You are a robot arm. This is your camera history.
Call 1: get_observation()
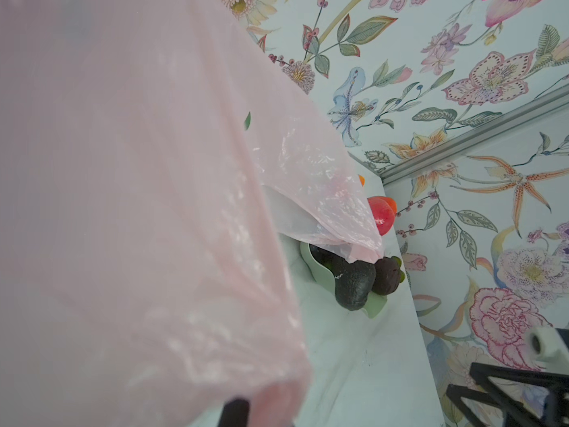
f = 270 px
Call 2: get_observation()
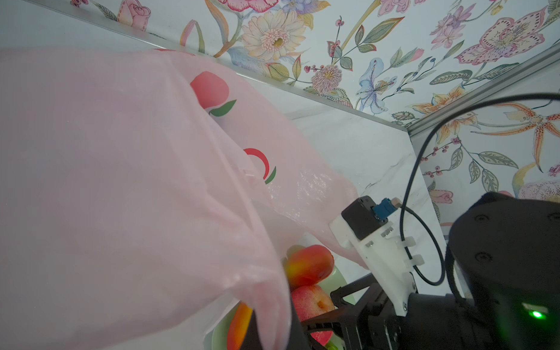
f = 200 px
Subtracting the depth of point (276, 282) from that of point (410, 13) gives 351 millimeters.
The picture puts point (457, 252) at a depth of 122 millimeters.
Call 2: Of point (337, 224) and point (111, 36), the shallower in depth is point (337, 224).
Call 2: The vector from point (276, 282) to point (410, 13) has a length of 582 millimeters.
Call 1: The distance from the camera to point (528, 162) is 694 millimeters.
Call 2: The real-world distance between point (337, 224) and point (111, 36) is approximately 468 millimeters.
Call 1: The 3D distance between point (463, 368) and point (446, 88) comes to 598 millimeters.
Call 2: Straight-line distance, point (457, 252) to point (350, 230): 81 millimeters.
